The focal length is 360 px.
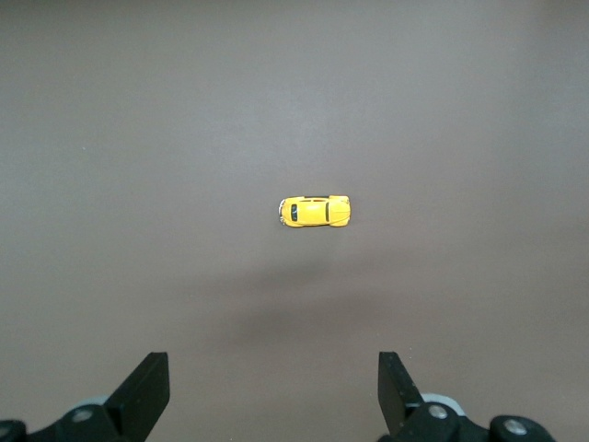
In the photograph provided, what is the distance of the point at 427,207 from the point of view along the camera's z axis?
56.9 cm

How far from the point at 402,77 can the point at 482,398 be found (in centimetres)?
55.9

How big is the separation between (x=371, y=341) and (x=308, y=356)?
0.357 ft

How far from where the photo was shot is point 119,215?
55.9cm

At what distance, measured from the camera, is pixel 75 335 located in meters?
0.58

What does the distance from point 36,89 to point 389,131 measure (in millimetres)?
544

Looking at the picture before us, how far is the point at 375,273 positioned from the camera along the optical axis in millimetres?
585

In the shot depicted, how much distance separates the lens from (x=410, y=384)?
123mm

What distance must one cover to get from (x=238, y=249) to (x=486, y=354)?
0.46 m

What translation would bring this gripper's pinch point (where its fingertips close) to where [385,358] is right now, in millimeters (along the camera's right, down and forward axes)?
(46, -8, -19)

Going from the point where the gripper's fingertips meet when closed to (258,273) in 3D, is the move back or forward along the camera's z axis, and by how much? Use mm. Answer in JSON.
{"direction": "forward", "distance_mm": 414}

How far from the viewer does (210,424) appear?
0.61 m

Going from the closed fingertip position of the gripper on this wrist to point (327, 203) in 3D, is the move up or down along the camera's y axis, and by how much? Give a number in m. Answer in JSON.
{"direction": "up", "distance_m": 0.095}

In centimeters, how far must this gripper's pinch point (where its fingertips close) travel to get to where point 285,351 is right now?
46.0

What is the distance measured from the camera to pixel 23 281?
0.57m

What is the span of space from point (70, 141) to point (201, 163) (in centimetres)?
20.3

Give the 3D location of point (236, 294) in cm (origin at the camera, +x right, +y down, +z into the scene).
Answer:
(-10.0, 11.3, 58.3)

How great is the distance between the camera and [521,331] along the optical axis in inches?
23.72

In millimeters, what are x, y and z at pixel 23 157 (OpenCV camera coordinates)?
(-424, -105, 547)

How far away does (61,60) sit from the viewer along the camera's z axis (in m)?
0.53

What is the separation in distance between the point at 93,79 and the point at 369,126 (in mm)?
428

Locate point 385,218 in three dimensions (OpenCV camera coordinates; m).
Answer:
(0.140, -0.010, 0.571)
